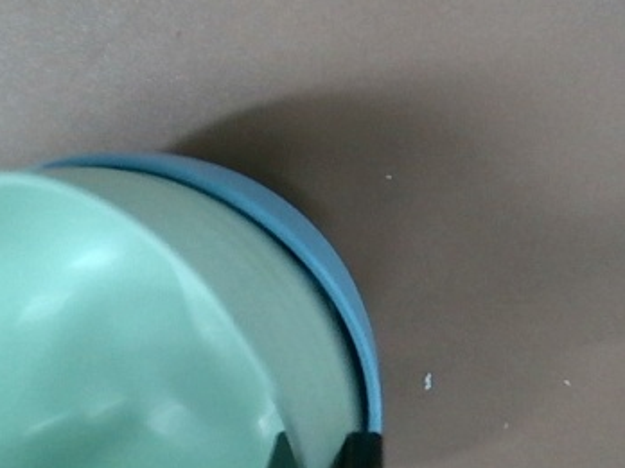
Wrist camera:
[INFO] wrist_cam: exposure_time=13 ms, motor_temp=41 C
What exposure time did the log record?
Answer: The log recorded an exposure time of 13 ms.
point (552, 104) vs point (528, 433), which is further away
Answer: Probably point (528, 433).
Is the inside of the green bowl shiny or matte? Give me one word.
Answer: Shiny
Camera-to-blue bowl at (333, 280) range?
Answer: 16.4 cm.
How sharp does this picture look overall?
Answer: Somewhat soft and grainy
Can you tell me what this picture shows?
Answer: A close view of a pale green bowl nested in a blue one on a brownish-grey surface, with the dark tips of a gripper at the bottom edge.
